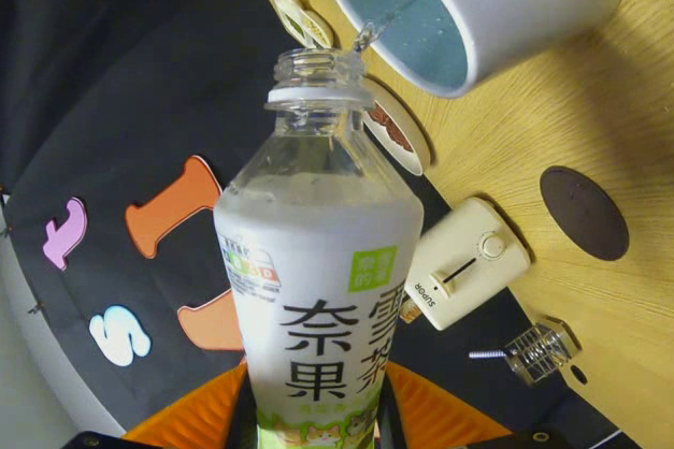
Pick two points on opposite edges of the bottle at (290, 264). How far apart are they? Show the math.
Real span ≈ 4.9 cm
Edges: (221, 250), (402, 288)
Span in the image = sqrt((402 - 221)^2 + (288 - 250)^2) = 185 px
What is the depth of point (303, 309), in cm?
8.5
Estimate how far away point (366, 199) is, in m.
0.081
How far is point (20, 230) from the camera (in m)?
1.065
